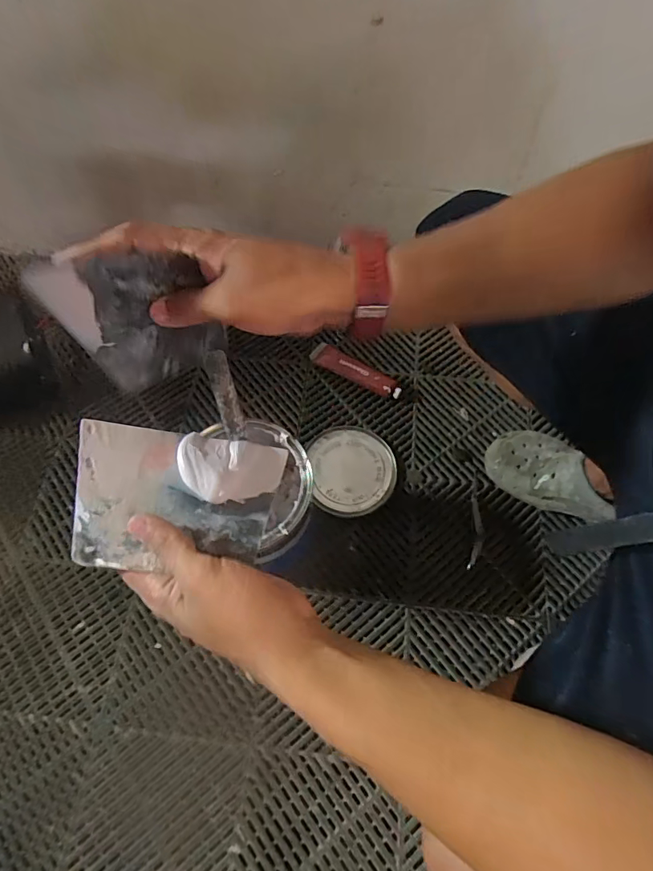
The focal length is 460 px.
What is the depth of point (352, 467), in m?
0.757
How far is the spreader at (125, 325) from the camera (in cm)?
34.3
